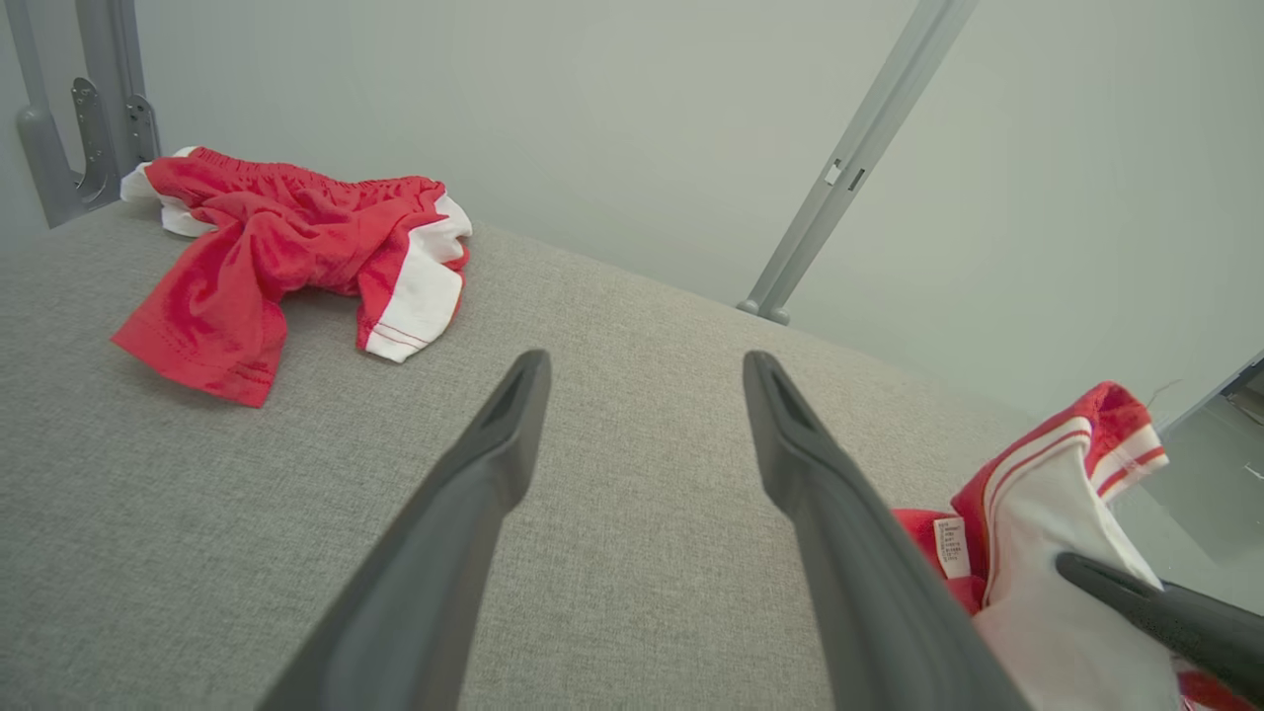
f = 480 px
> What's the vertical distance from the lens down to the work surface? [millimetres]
It's 217 millimeters up.
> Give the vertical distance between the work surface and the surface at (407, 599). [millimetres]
Its height is 152 millimeters.
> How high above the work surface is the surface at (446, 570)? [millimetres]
Its height is 151 millimeters.
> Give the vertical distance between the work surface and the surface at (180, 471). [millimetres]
Its height is 0 millimeters.
